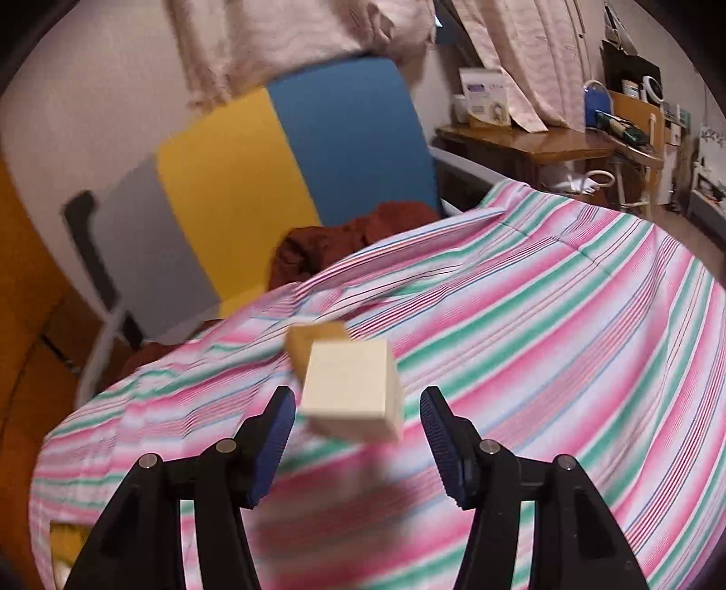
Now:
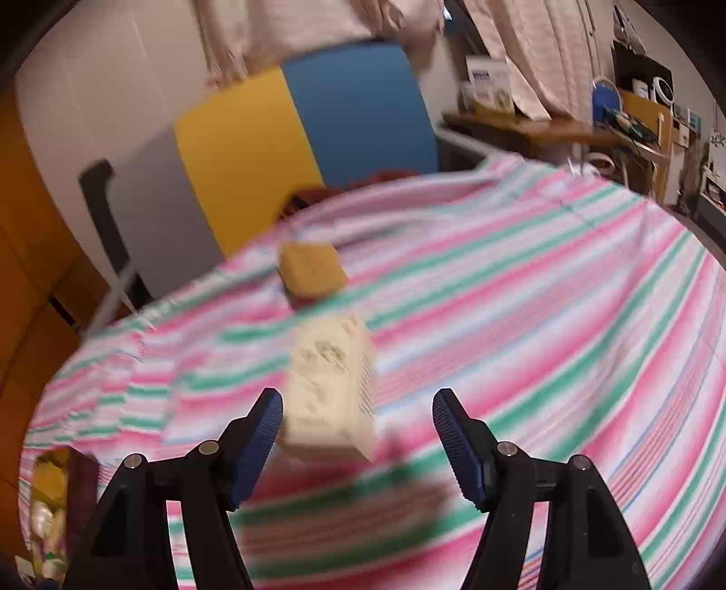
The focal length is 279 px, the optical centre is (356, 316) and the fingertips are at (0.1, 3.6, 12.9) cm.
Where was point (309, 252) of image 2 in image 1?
[317, 334]
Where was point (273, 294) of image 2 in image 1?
[282, 376]
